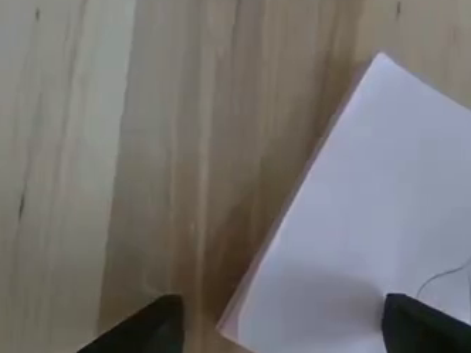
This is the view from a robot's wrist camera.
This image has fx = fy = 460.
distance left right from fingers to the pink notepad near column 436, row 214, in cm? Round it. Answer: Right 4 centimeters
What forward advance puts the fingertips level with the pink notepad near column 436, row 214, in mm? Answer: 18 millimeters
